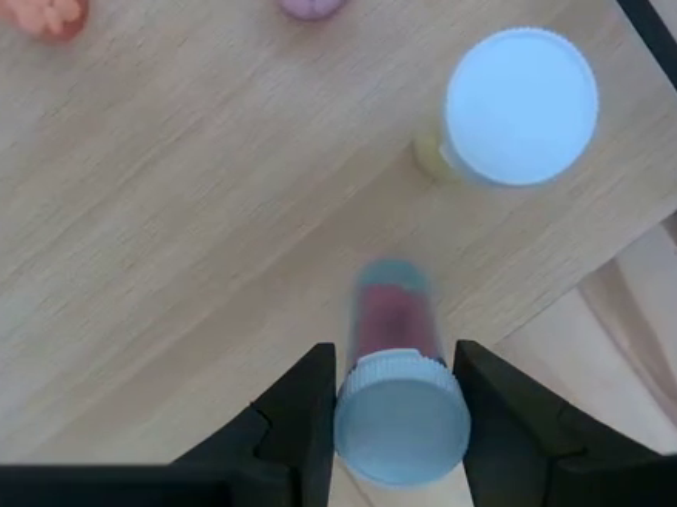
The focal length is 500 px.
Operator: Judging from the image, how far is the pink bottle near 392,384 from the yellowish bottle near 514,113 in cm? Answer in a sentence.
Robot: The estimated distance from the yellowish bottle near 514,113 to the pink bottle near 392,384 is 5.1 cm.
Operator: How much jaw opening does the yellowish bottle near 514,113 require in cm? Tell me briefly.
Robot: Width-wise, the yellowish bottle near 514,113 comes in at 2.6 cm.
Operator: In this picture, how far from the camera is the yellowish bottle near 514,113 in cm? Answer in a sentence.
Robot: The camera sees the yellowish bottle near 514,113 at a depth of 8.4 cm.
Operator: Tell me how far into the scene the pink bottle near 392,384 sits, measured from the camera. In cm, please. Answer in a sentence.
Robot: From the lens, the pink bottle near 392,384 is about 8.8 cm away.
